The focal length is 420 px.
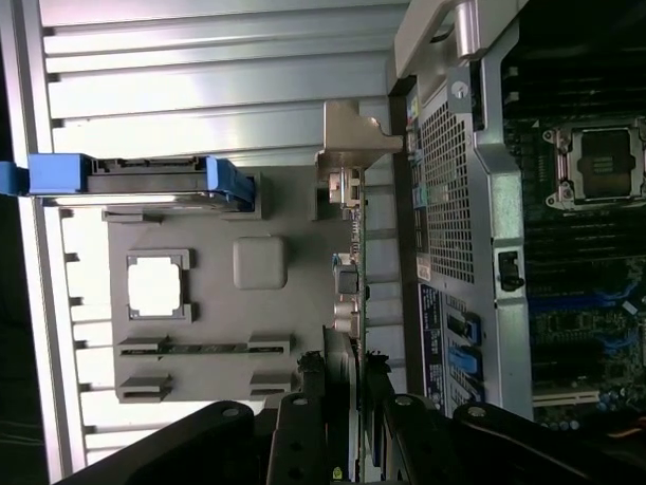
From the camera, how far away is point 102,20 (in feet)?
1.205

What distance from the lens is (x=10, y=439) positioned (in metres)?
1.210

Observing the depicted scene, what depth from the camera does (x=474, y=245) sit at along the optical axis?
0.757 ft

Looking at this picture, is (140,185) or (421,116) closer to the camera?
(140,185)

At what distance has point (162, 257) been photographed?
35.3 centimetres

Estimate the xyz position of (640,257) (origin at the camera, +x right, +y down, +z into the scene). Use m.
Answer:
(0.276, 0.013, 0.360)

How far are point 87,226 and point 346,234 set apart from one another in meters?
0.232

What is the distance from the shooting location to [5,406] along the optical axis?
1.203 metres

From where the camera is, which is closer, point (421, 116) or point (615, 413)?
point (421, 116)

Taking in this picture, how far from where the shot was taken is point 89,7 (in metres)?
0.367

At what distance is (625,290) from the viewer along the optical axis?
1.159 ft

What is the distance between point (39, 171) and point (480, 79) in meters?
0.234

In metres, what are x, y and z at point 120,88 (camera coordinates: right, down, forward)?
(-0.181, -0.138, 0.369)

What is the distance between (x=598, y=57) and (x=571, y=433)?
32.4 centimetres

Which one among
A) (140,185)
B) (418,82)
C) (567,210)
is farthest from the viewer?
(567,210)

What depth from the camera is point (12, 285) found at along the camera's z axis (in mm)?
1189

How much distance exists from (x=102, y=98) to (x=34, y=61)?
0.221ft
